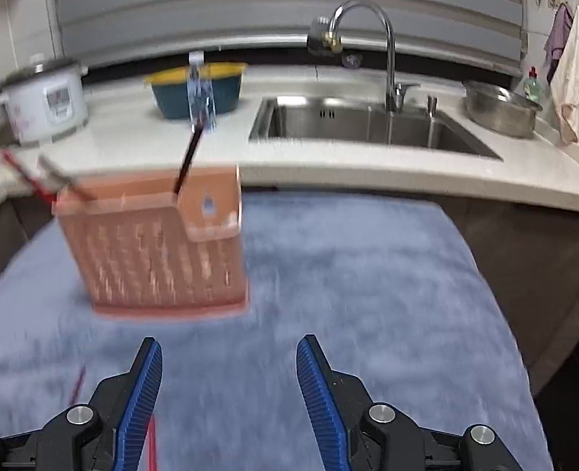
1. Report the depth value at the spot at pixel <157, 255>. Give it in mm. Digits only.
319
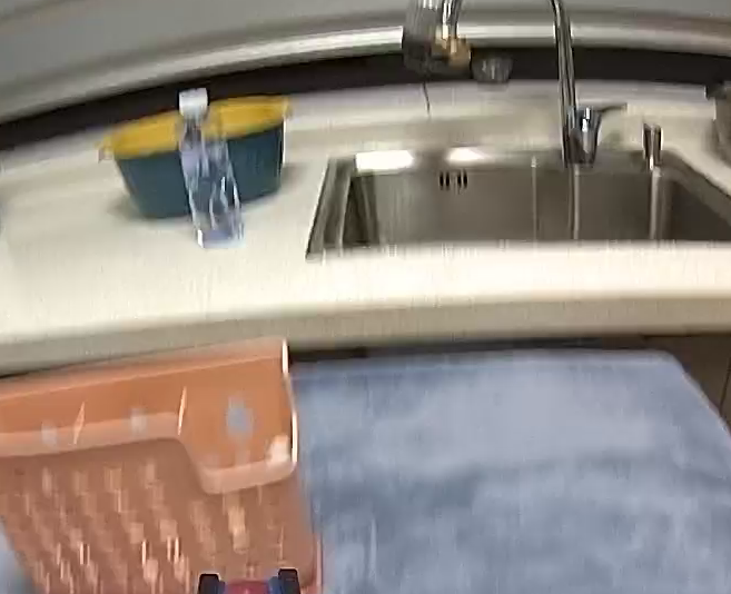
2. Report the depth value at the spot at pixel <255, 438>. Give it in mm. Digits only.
389
